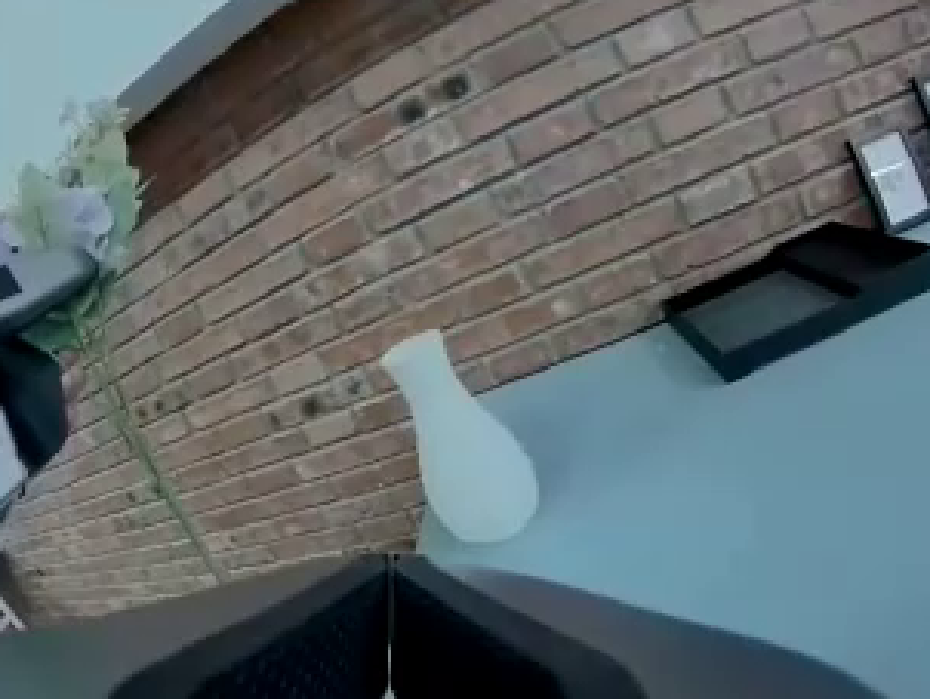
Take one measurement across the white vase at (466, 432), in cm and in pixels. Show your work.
Real size ≈ 7.8 cm
Edges: (420, 460), (494, 416)
Size in the image = √((494 − 420)² + (460 − 416)²) = 86 px
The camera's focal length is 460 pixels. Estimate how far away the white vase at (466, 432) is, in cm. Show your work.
Depth = focal length × real size / size in the image = 460 × 7.8 / 86 = 41.7 cm
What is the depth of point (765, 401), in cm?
39.0
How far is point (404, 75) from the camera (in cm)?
63.2
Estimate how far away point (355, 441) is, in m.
0.835
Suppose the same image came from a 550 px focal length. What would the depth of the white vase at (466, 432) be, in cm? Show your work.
Depth = focal length × real size / size in the image = 550 × 7.8 / 86 = 49.9 cm
